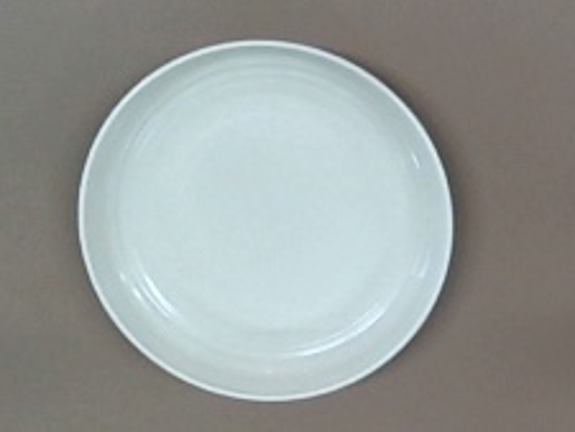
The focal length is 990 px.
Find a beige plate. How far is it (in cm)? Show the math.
Location: (267, 221)
Opposite edges: (77, 221), (453, 221)
Size in pixels = 453 - 77 = 376 px
True size ~ 20.1 cm
Distance = focal length * true size / size in pixels = 990 * 20.1 / 376 = 52.9 cm
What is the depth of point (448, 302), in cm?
56.5
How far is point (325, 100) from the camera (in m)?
0.527
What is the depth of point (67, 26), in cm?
52.3
